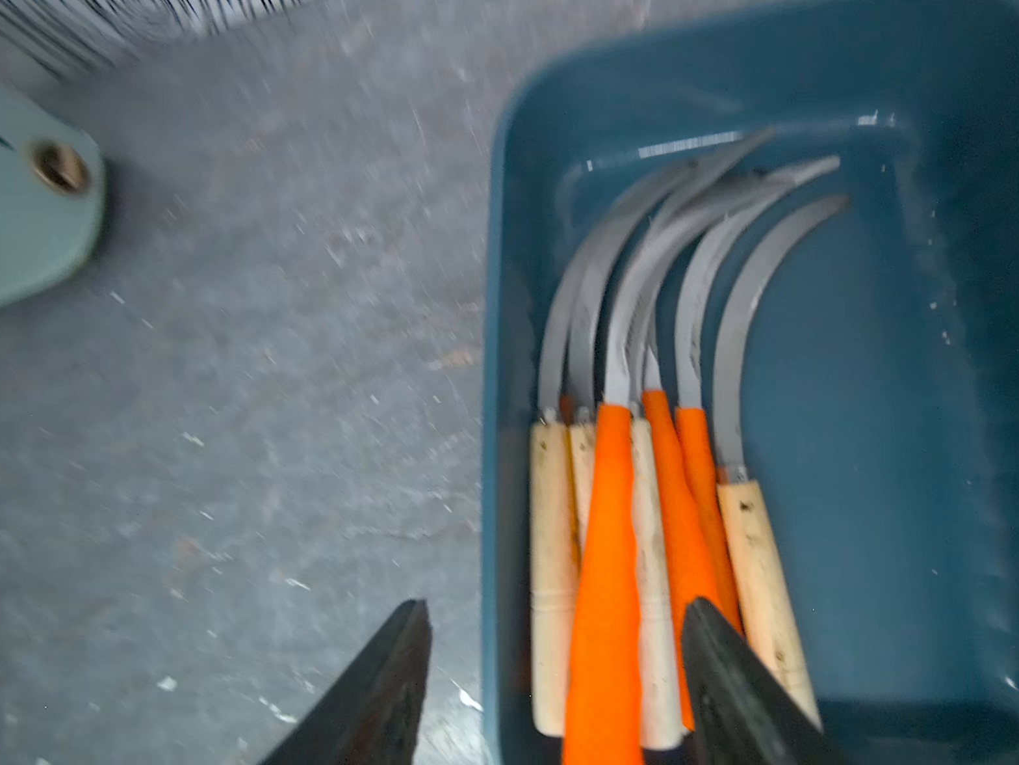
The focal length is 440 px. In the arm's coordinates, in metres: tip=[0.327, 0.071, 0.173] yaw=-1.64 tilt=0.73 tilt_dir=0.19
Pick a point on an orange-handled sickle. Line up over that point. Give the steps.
Orange-handled sickle: pixel (609, 524)
Where the gripper would land: (609, 559)
Gap right in the image ≈ 0.000 m
Gap up in the image ≈ 0.013 m
Image right, in the arm's axes = (cos(yaw), sin(yaw)) = (cos(-1.64), sin(-1.64)) = (-0.069, -0.998)
Image up, in the arm's axes = (-sin(yaw), cos(yaw)) = (0.998, -0.069)
Move = gap right * image right + gap up * image up = 0.000 * (-0.069, -0.998) + 0.013 * (0.998, -0.069) = (0.013, -0.001) m
New position = tip + move = (0.327, 0.071) + (0.013, -0.001) = (0.340, 0.070) m
Length of the move = sqrt(0.013^2 + (-0.001)^2) = 0.013 m
Lined up to begin with (within 0.02 m)? 0.013 < 0.02, so yes
